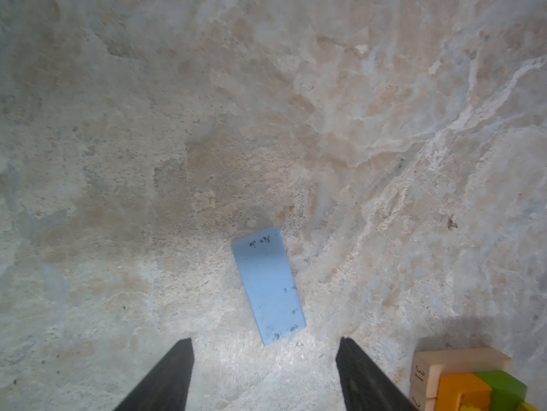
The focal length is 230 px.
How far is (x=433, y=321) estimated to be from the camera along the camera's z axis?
0.581ft

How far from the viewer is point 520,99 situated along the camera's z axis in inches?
7.10

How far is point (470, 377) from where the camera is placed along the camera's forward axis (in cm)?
16.3

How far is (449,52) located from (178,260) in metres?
0.218

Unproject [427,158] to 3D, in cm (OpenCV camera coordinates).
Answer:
(10.8, -3.0, 16.7)

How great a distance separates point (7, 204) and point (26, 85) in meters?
0.057

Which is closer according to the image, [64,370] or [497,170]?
[64,370]

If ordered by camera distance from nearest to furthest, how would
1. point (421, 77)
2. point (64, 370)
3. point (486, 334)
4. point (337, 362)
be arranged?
point (337, 362), point (64, 370), point (421, 77), point (486, 334)

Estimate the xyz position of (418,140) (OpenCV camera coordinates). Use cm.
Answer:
(10.0, -4.1, 16.4)

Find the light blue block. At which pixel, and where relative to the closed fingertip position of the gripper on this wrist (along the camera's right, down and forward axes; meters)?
(269,285), offset (0.001, -0.013, 0.041)

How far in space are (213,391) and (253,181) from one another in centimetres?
13.0

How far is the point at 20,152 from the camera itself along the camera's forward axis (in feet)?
0.375

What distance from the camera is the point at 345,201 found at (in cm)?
15.5

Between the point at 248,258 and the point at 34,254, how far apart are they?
115mm

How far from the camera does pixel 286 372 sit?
15.3 cm

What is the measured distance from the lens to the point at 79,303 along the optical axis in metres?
0.123

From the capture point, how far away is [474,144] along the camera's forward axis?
0.572ft

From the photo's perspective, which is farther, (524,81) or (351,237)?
(524,81)
